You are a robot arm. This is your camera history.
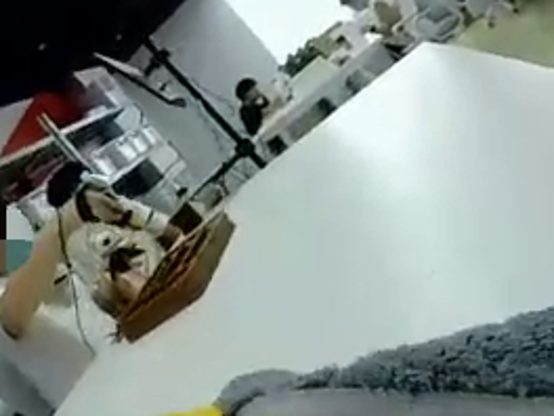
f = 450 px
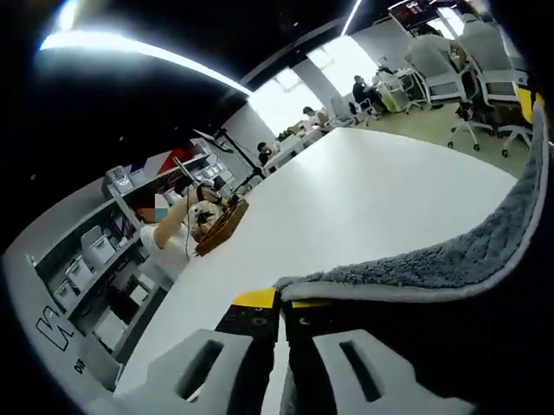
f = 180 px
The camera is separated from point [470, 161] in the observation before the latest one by 0.51 m.
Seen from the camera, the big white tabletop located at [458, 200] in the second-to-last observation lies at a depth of 0.46 m.
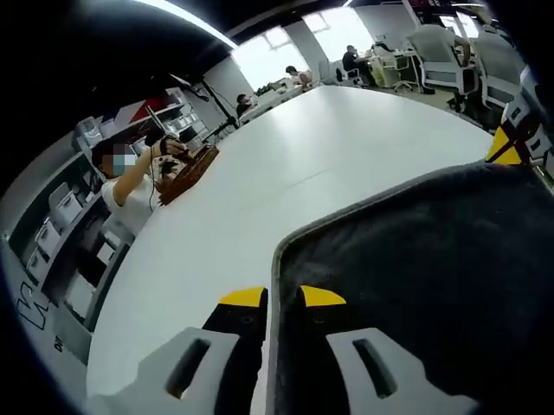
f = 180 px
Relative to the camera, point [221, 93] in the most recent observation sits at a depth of 4.31 m.
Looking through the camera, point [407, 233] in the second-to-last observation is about 0.18 m away.
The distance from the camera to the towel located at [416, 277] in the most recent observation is 0.09 m.
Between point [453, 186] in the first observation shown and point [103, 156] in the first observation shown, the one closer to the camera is point [453, 186] in the first observation shown.
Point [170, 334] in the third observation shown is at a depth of 0.17 m.
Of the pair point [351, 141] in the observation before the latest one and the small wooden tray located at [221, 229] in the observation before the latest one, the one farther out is the small wooden tray located at [221, 229] in the observation before the latest one.
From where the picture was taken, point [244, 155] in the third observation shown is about 0.57 m away.
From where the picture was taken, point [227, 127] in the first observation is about 2.01 m away.
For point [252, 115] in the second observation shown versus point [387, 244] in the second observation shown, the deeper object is point [252, 115] in the second observation shown.
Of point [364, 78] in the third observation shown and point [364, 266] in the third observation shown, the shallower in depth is point [364, 266] in the third observation shown.
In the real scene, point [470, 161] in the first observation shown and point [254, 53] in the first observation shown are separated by 5.22 m, point to point.
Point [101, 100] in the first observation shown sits 4.34 m from the camera.
